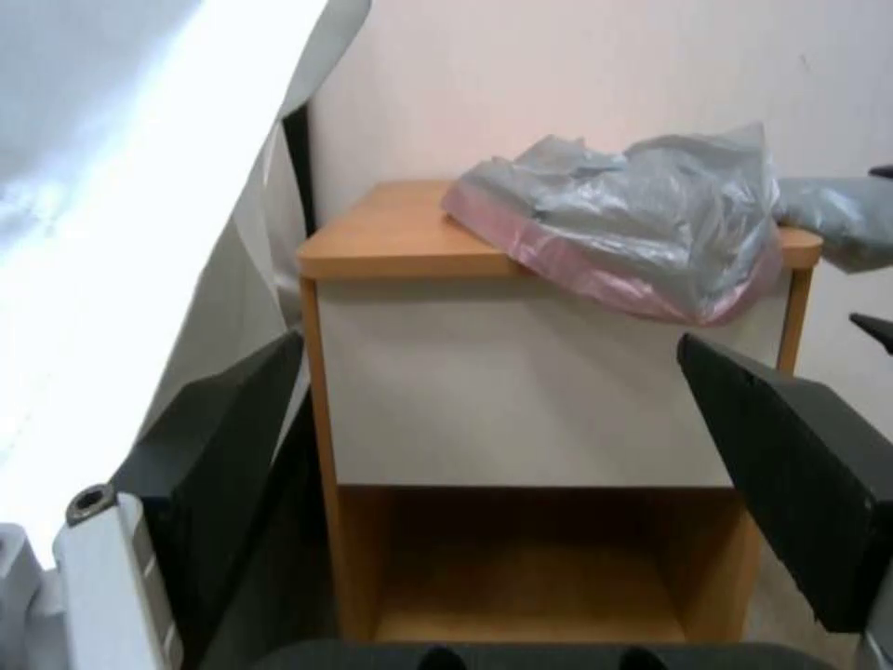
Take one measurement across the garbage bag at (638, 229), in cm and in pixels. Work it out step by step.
Real span ≈ 18.4 cm
Endpoints: (482, 237), (774, 223)
Span in pixels = √((774 − 482)² + (237 − 223)²) = 292 px
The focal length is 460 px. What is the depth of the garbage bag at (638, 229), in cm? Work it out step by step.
Depth = focal length × real span ÷ span in pixels = 460 × 18.4 ÷ 292 = 29.0 cm
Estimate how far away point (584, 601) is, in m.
0.557
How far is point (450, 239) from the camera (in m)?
0.343
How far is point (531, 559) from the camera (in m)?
0.608
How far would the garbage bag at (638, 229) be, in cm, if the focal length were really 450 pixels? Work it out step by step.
Depth = focal length × real span ÷ span in pixels = 450 × 18.4 ÷ 292 = 28.4 cm
